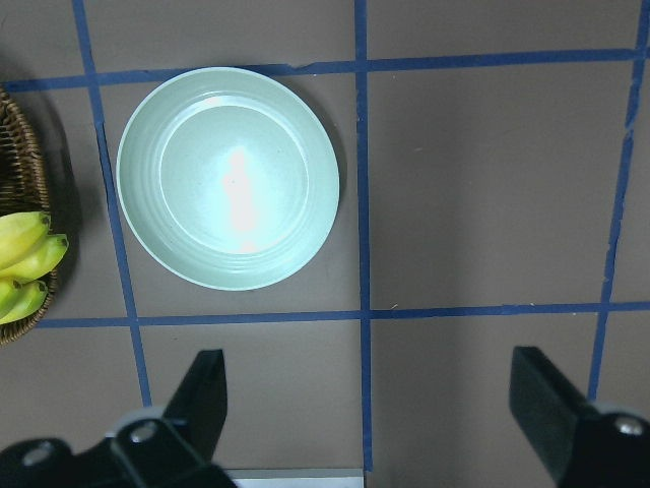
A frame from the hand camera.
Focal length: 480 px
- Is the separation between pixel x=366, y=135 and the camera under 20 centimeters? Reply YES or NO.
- NO
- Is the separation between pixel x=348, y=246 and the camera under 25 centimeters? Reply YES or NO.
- NO
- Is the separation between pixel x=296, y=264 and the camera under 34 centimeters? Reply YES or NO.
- NO
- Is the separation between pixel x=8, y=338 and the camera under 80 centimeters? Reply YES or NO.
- YES
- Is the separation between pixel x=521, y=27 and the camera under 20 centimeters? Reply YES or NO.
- NO
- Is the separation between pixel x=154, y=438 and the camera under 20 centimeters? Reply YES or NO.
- YES
